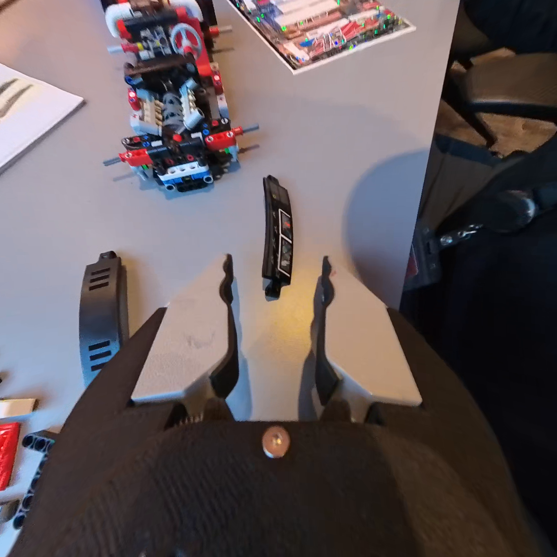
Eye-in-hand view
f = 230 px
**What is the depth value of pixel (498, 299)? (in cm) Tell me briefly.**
The camera is separated from pixel (498, 299) by 13 cm.

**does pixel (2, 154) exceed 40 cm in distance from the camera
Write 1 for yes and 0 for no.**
0

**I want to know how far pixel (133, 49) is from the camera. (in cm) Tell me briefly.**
The range from the camera to pixel (133, 49) is 25 cm.

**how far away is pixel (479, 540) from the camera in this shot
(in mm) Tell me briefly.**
The distance between the lens and pixel (479, 540) is 38 mm.

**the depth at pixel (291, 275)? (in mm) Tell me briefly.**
The estimated depth of pixel (291, 275) from the camera is 171 mm.

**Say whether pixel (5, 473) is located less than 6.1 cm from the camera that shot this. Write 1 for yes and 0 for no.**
0

